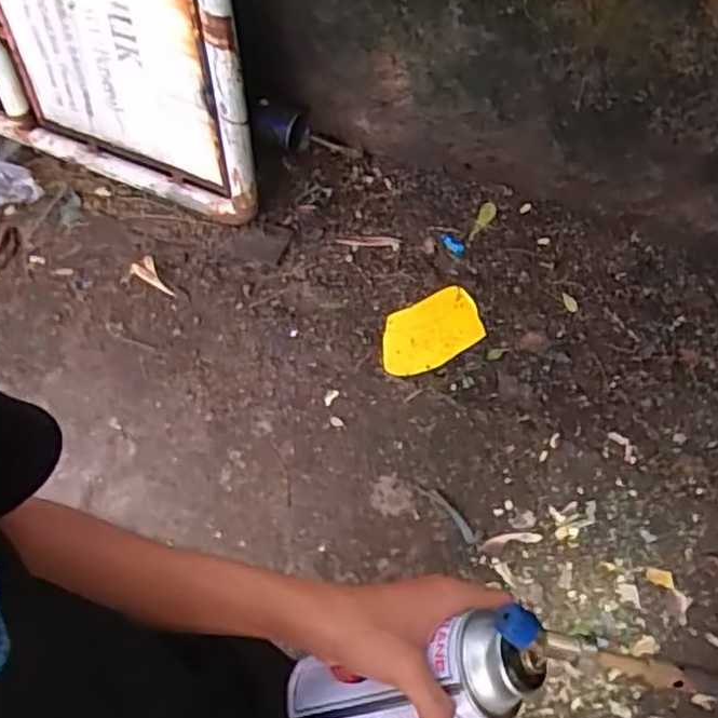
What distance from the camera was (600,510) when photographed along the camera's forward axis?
1281mm

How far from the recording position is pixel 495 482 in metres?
1.323

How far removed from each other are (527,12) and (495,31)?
0.082 metres

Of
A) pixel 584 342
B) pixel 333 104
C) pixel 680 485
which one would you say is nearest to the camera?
pixel 680 485

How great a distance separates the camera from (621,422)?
1325mm

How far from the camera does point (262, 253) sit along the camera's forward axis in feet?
5.262

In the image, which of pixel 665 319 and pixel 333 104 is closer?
pixel 665 319

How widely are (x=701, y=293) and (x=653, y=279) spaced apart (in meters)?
0.097

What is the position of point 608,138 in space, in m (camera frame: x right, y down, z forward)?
(0.460, -0.406, 1.274)

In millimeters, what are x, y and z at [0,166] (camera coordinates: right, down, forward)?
(-807, -438, 1708)

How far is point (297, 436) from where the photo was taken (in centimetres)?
142.8

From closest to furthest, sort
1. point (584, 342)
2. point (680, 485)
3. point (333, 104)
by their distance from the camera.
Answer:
1. point (680, 485)
2. point (584, 342)
3. point (333, 104)

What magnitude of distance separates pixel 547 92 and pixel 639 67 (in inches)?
7.09

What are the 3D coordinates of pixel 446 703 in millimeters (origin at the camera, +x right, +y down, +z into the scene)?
(52, 201, 425)

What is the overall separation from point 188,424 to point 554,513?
72.7cm

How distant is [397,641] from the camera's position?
429 millimetres

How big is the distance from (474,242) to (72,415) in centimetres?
89.0

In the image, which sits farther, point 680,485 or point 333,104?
point 333,104

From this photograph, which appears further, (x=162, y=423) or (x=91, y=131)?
(x=91, y=131)

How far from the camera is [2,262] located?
1.625 meters

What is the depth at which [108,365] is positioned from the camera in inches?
59.58

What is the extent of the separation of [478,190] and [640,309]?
1.410ft

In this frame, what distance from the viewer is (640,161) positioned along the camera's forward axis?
1.282m
